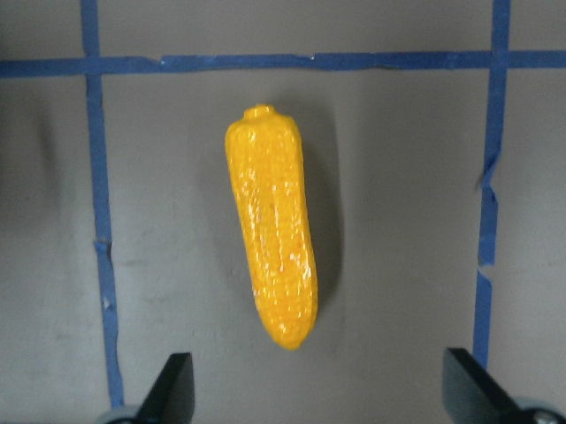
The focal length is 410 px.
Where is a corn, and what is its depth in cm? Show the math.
Pixel: (263, 150)
Endpoints: (259, 105), (286, 348)
Span in pixels = √((286 - 259)² + (348 - 105)²) = 244 px
Actual span ≈ 13.5 cm
Depth = focal length × actual span / span in pixels = 410 × 13.5 / 244 = 22.7 cm
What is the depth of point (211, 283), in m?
0.261
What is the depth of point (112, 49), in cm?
23.9
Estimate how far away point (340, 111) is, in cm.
24.0
